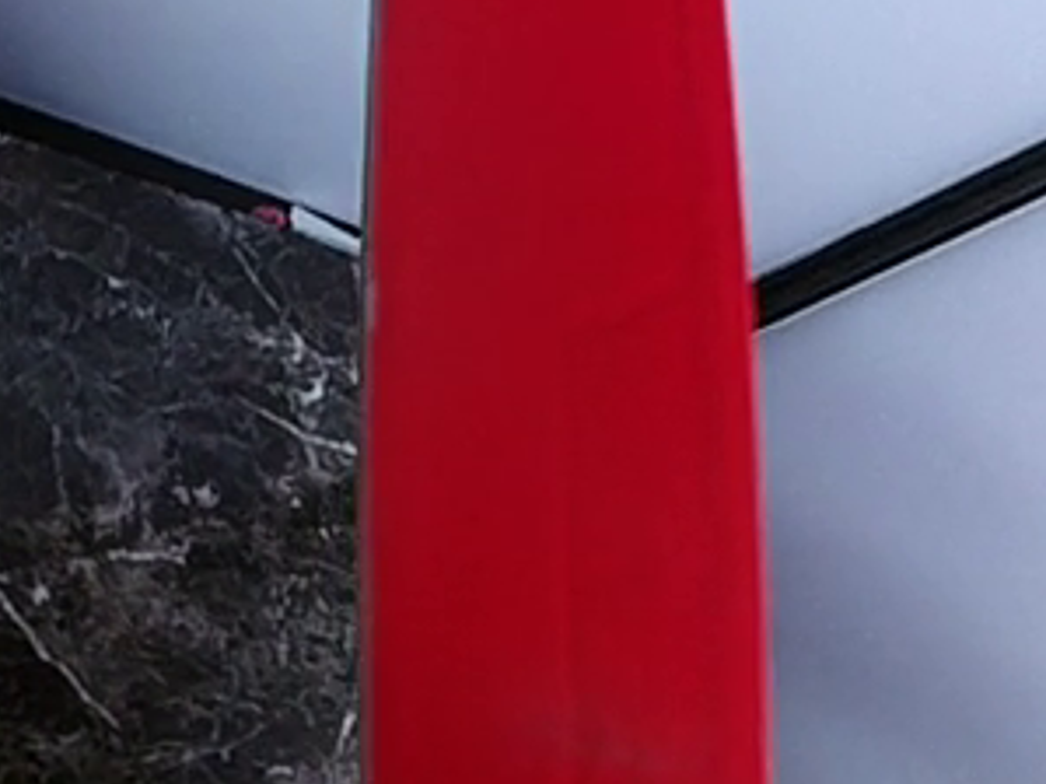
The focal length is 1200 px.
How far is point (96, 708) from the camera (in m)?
0.456
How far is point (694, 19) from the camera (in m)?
0.068
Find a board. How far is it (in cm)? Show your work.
Position in the image: (561, 467)
Edges: (369, 441), (754, 437)
Span in pixels = sqrt((754 - 369)**2 + (441 - 437)**2) = 385 px
Real span ~ 2.0 cm
Depth = focal length * real span / span in pixels = 1200 * 2.0 / 385 = 6.2 cm
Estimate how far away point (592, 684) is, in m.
0.061
